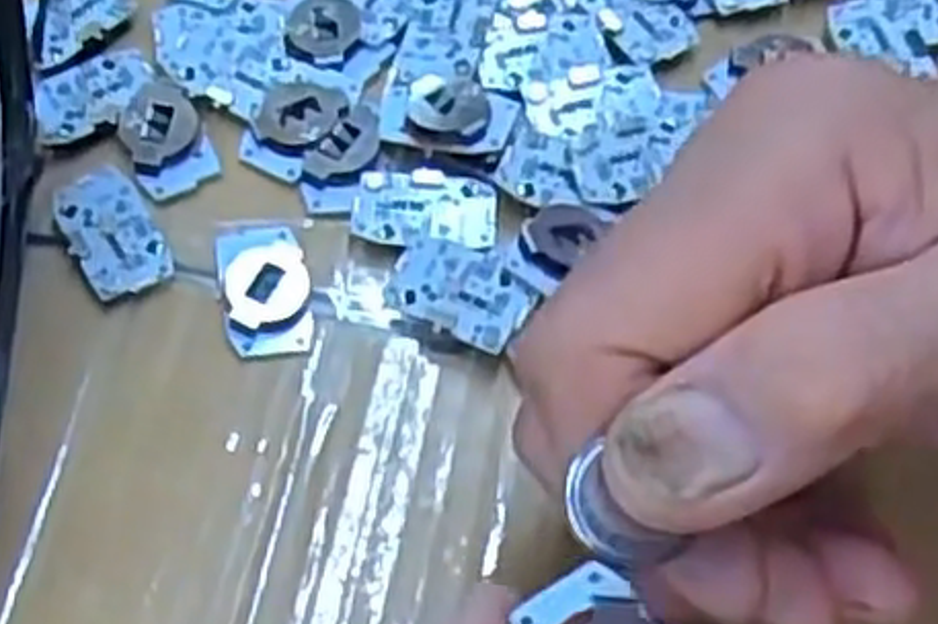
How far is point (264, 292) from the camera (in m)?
0.265
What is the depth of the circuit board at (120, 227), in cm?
27.2
